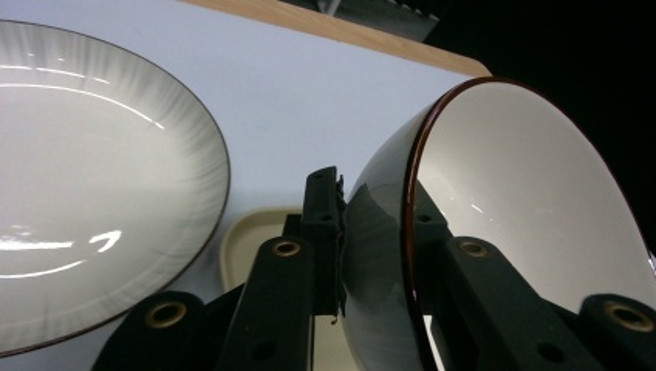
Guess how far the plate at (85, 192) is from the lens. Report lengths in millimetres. 178
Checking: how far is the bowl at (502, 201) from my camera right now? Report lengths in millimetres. 172
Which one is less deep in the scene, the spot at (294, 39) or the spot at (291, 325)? spot at (291, 325)
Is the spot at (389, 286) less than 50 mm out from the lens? no
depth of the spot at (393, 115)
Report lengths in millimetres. 371
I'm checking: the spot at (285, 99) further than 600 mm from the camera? no
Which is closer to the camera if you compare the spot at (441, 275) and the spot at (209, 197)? spot at (441, 275)
